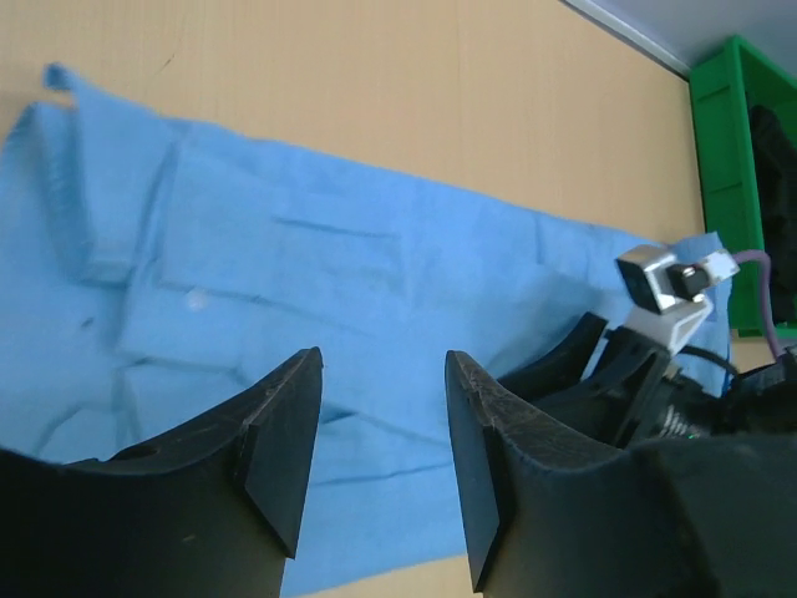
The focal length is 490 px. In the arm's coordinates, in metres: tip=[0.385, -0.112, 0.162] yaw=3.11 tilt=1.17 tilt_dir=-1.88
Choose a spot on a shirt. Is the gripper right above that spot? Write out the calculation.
Shirt: pixel (336, 262)
Spot straight below the gripper: (247, 380)
Offset right in the image ~ 0.050 m
Offset up in the image ~ 0.075 m
Image right, in the arm's axes = (cos(yaw), sin(yaw)) = (cos(3.11), sin(3.11)) = (-1.000, 0.032)
Image up, in the arm's axes = (-sin(yaw), cos(yaw)) = (-0.032, -1.000)
Move = offset right * image right + offset up * image up = 0.050 * (-1.000, 0.032) + 0.075 * (-0.032, -1.000) = (-0.052, -0.073) m
New position = tip + move = (0.385, -0.112) + (-0.052, -0.073) = (0.333, -0.185) m
Length of the move = sqrt((-0.052)**2 + (-0.073)**2) = 0.090 m
Lined up (within 0.02 m)? 0.090 >= 0.02, so no
